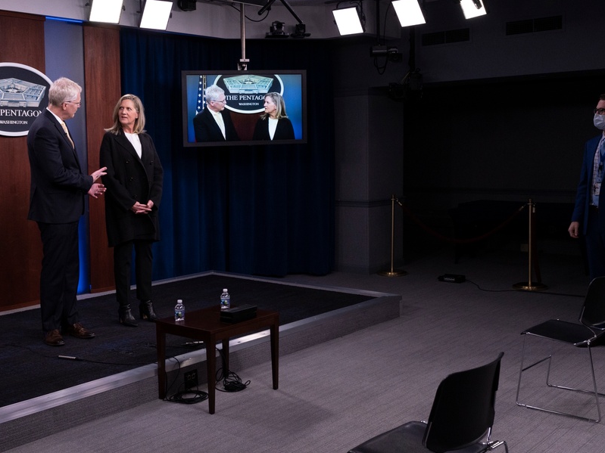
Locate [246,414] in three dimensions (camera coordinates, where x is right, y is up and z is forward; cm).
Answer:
(-31, -104, 401)

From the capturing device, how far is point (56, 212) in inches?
183

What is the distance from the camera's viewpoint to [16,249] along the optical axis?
6.22 meters

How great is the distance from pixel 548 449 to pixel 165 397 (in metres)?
2.13

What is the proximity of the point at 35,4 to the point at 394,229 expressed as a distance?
458cm

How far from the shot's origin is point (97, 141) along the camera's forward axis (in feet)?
22.3

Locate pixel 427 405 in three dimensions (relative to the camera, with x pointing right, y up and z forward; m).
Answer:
(0.71, -1.02, 4.14)

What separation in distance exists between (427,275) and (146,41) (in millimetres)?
3984

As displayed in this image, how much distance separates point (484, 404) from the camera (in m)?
2.50

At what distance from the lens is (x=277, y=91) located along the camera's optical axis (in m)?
7.57

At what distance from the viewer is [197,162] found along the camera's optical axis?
304 inches

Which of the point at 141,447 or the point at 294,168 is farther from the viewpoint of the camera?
the point at 294,168

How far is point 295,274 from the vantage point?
847cm

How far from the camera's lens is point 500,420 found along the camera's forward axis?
392cm

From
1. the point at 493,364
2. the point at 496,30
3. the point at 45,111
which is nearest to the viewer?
the point at 493,364

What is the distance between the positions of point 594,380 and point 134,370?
2.62 m

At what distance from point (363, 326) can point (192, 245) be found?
2.52 metres

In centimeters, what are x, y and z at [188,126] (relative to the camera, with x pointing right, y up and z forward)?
(-114, 100, 728)

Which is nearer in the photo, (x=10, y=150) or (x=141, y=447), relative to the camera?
(x=141, y=447)

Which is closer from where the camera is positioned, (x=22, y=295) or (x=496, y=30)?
(x=22, y=295)

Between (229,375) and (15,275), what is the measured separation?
2.59 meters

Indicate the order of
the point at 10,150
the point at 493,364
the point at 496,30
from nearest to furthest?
the point at 493,364
the point at 10,150
the point at 496,30

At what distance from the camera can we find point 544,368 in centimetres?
480
